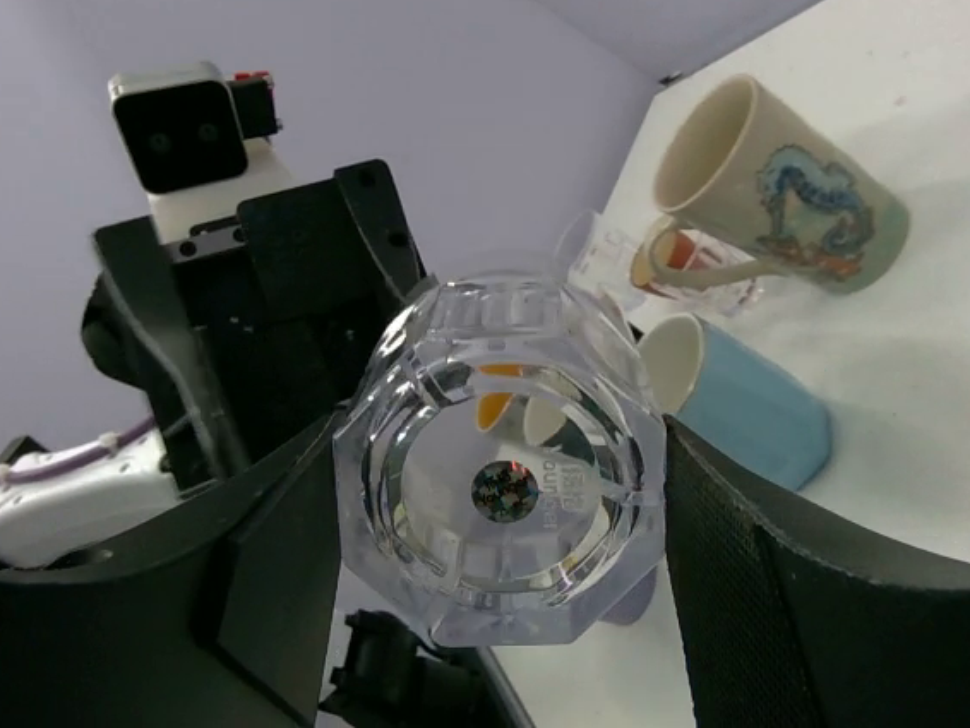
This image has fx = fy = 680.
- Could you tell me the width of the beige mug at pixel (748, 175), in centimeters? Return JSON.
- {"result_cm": 14.8}
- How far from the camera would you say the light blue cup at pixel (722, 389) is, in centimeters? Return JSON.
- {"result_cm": 35.7}
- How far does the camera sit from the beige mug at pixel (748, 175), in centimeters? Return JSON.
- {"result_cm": 37.3}
